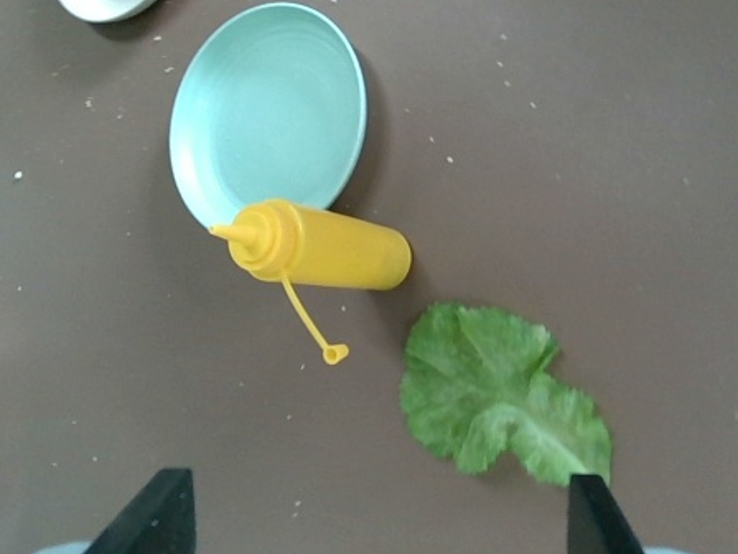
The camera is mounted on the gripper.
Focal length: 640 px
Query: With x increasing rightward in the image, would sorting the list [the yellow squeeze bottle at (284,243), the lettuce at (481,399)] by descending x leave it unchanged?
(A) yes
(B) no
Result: B
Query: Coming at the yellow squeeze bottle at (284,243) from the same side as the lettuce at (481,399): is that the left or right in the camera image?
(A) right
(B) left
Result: A
